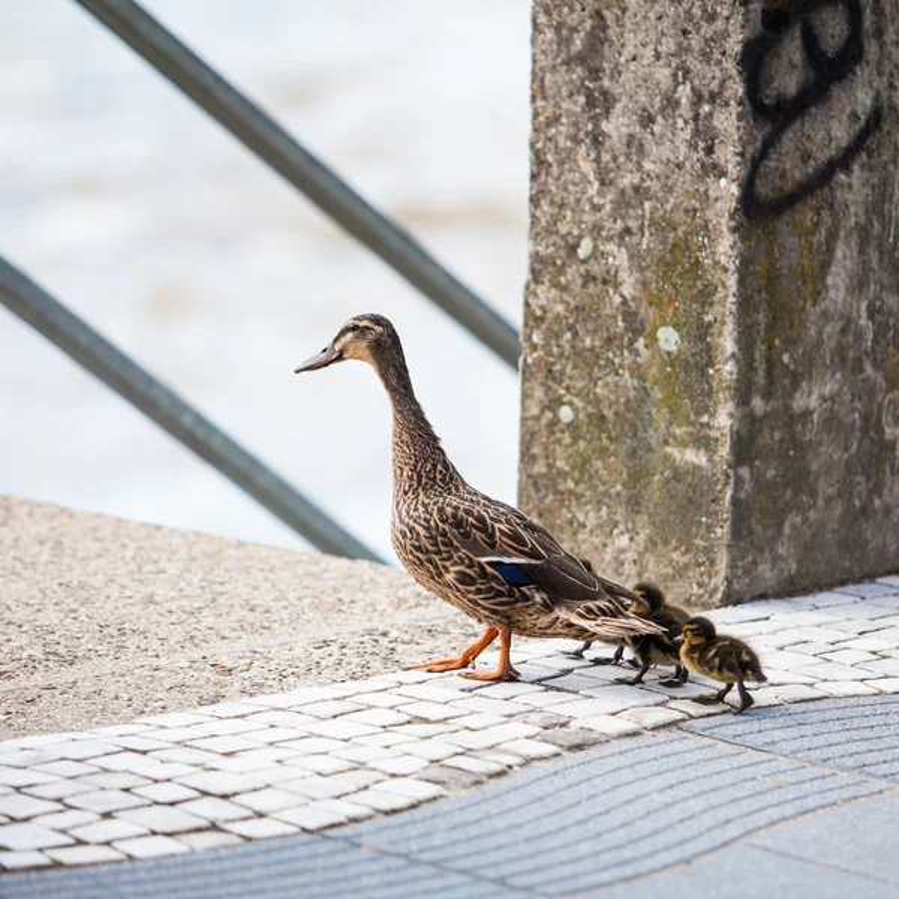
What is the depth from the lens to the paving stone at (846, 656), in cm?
1164.8
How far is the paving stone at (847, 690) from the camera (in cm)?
1079.7
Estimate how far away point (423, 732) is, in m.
9.680
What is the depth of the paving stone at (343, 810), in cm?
828.1
